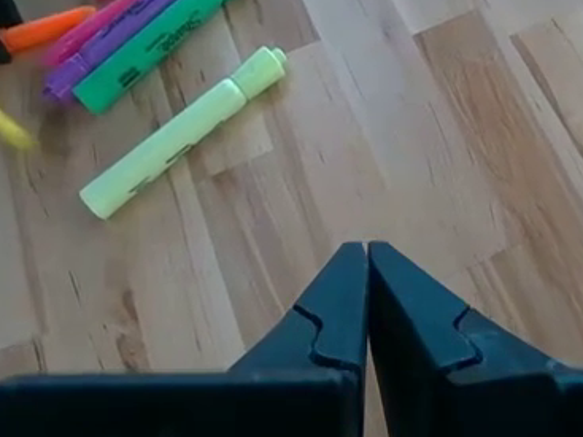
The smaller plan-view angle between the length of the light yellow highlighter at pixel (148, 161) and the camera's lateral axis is 39 deg.
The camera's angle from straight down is 17 deg.
